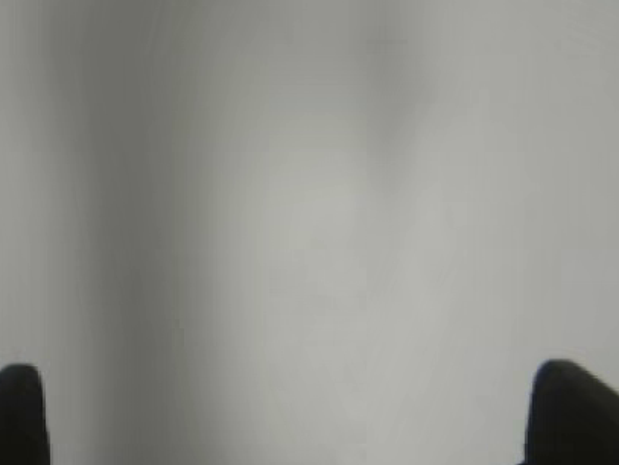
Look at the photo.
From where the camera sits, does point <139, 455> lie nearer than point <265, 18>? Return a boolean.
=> false
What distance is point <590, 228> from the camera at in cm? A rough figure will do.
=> 30
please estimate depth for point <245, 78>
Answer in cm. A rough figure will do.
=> 28
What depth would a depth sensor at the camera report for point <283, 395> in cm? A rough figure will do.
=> 32
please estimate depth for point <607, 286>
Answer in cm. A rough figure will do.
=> 30
